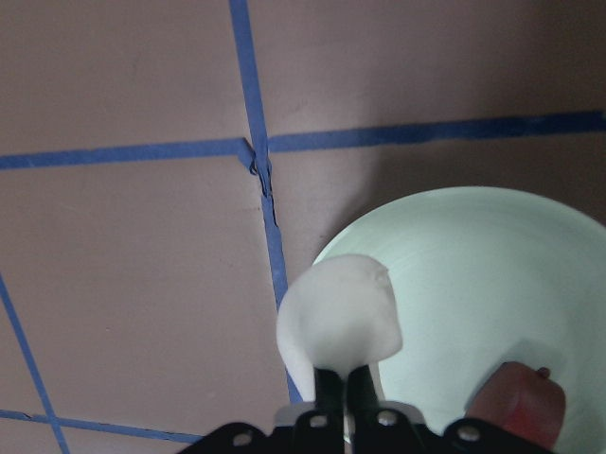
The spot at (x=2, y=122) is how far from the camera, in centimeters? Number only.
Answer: 29.7
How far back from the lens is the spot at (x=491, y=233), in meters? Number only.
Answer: 0.239
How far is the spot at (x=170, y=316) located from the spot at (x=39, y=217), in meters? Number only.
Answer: 0.120
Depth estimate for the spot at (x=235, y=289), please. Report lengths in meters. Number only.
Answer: 0.302
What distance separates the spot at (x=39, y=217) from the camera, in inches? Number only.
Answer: 12.6
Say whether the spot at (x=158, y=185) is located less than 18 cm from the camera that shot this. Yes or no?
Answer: No
